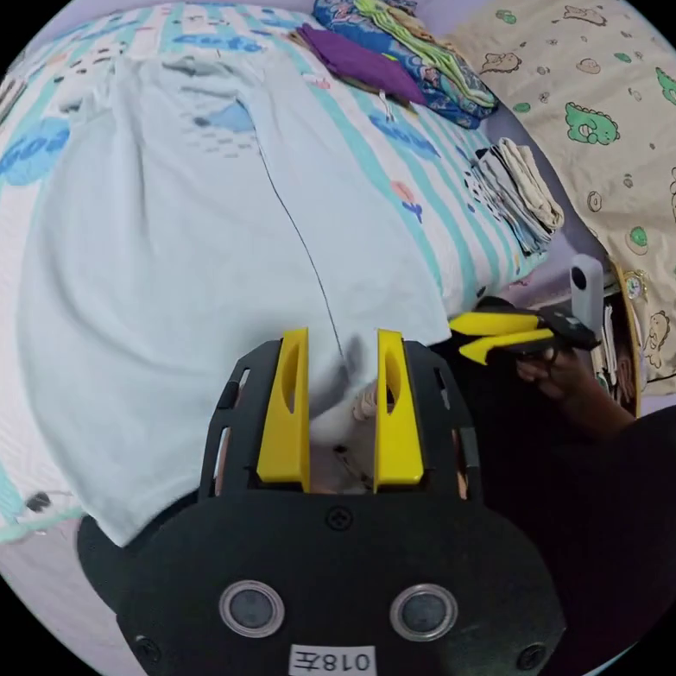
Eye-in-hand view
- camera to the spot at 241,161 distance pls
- 21.9 cm.
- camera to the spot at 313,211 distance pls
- 24.8 cm.
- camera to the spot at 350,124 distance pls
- 33.4 cm.
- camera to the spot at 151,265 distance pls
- 15.8 cm.
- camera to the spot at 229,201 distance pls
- 20.4 cm.
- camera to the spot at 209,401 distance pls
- 17.2 cm.
